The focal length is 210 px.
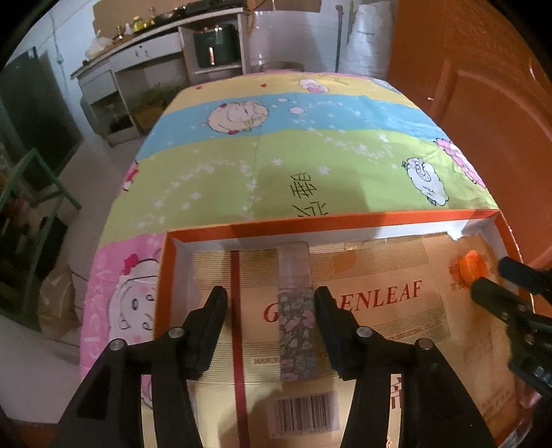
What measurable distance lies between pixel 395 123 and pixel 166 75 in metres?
1.57

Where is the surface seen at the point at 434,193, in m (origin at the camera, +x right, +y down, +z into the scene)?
(0.170, -0.045, 0.174)

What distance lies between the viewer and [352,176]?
184 mm

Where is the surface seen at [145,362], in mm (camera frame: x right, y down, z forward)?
(-50, 50, 61)

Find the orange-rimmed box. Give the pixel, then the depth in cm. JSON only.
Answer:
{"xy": [311, 224], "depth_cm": 12.5}

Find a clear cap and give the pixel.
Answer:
(294, 265)

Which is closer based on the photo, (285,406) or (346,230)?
(285,406)

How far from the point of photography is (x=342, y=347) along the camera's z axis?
0.07 metres

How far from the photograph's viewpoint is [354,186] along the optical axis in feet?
0.58

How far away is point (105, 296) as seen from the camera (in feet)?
0.44

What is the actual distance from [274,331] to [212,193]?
0.13m

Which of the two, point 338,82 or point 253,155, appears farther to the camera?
point 338,82

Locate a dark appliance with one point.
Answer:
(216, 52)

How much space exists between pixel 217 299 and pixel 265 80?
0.41m

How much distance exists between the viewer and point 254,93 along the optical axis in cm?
30.0

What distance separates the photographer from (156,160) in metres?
0.22

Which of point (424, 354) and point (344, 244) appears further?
point (344, 244)

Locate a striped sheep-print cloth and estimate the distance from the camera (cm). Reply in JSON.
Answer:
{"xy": [293, 145], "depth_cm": 21.2}

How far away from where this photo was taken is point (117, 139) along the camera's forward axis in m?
1.22

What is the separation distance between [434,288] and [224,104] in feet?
1.17

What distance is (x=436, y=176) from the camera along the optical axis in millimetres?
186
